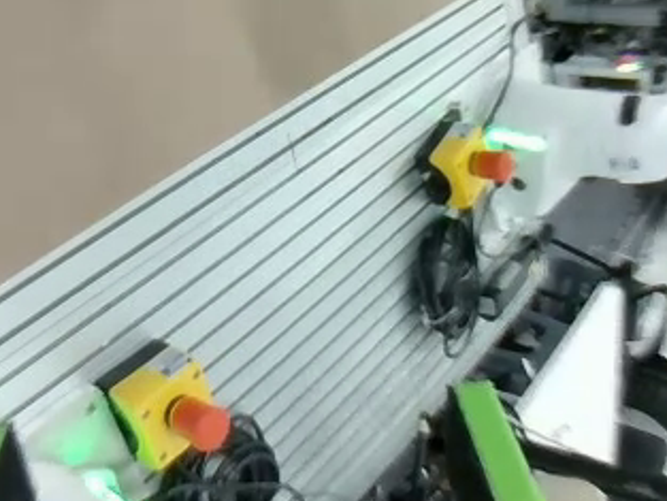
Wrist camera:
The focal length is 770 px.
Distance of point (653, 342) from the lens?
Approx. 301.0 centimetres
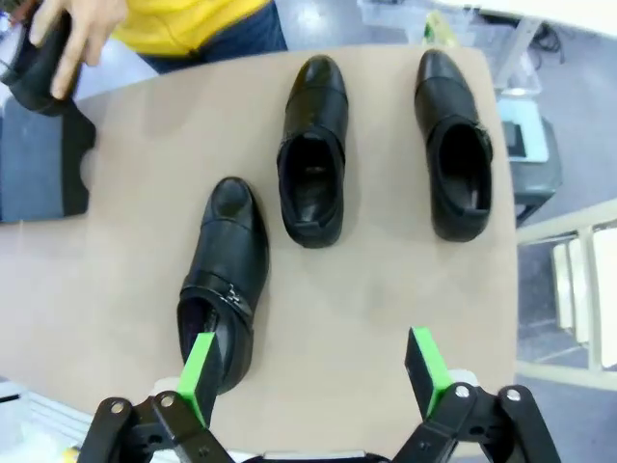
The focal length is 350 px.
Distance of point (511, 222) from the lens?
Approx. 40.7 centimetres
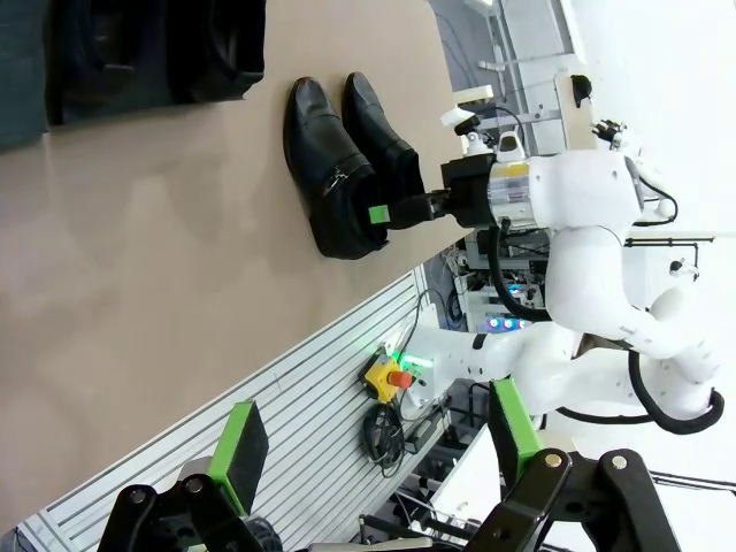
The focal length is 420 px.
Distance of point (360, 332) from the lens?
Approx. 91.4 centimetres
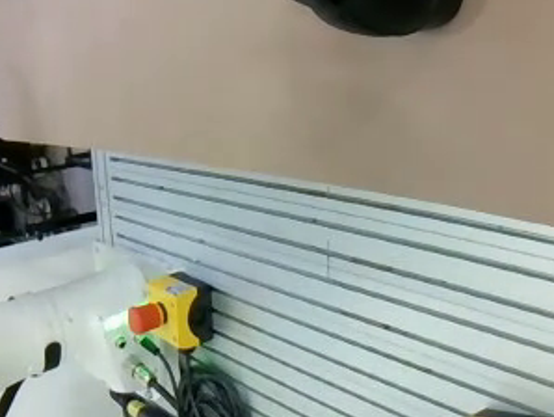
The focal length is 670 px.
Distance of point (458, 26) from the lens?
Approx. 37.6 centimetres
